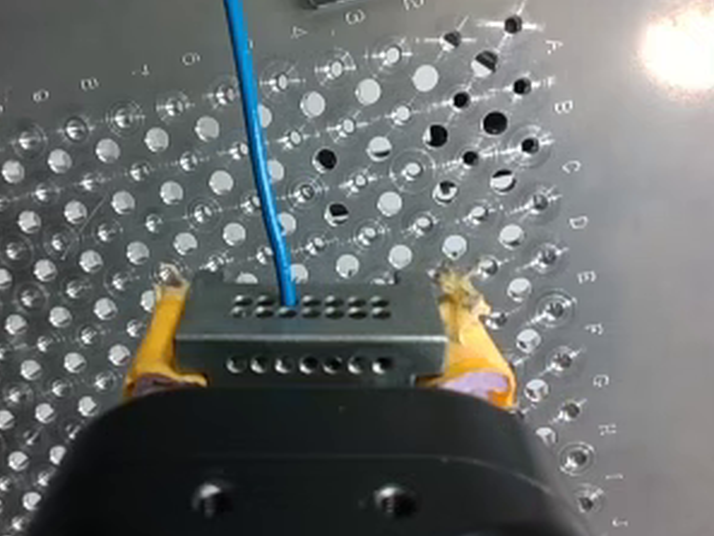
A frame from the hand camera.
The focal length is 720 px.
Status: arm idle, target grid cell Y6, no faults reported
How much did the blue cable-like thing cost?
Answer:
Can't tell from the photo
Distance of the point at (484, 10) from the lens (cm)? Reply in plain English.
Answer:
The point at (484, 10) appears at a camera distance of 24.6 cm.
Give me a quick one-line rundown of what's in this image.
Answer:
A gripper with orange-yellow fingers is holding a grey metal block with rows of holes and a blue cable or rod at it, above a perforated metal board marked with letters and numbers.
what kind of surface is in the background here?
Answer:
A grey metal plate full of holes
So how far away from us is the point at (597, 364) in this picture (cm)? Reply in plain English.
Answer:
In this image, the depth of the point at (597, 364) is roughly 27.6 cm.
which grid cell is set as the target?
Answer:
The target grid cell is Y6.
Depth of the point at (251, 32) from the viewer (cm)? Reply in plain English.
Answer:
The camera sees the point at (251, 32) at a depth of 25.3 cm.
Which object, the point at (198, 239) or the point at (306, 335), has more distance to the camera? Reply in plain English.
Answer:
Between the point at (198, 239) and the point at (306, 335), the more distant from the lens is the point at (198, 239).
